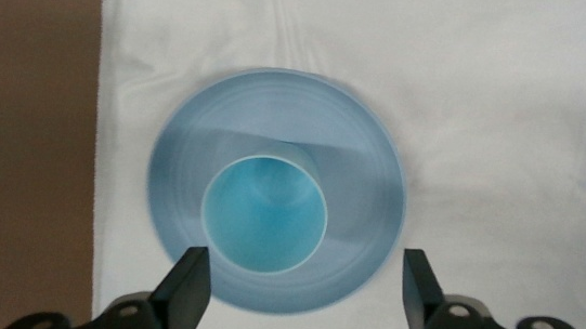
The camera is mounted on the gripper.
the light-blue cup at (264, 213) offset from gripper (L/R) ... Left 0.04 m.
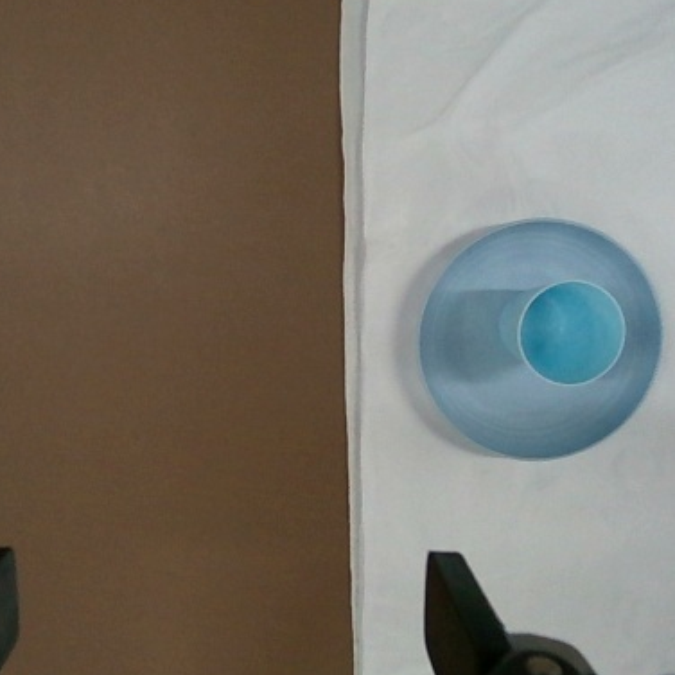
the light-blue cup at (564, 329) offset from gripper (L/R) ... Right 0.24 m.
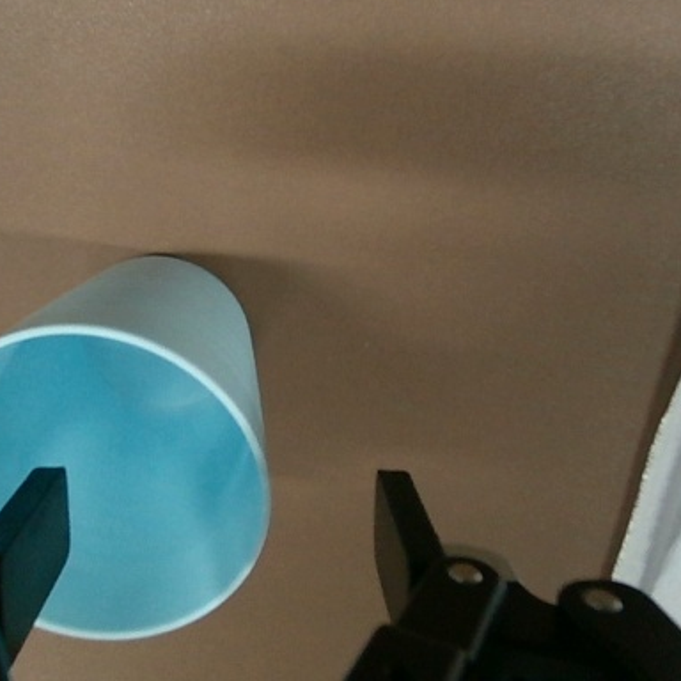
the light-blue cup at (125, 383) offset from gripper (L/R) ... Left 0.04 m.
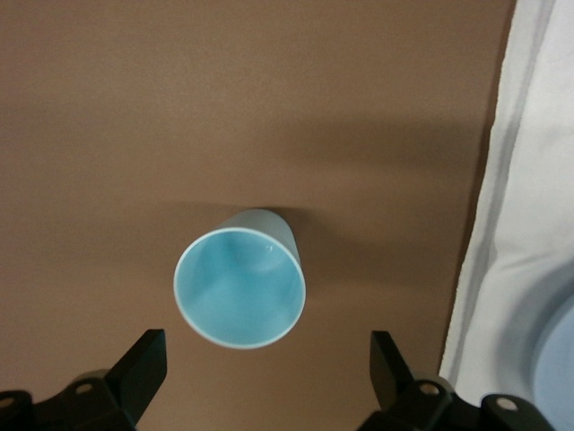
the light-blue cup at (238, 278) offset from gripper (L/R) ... Left 0.03 m.
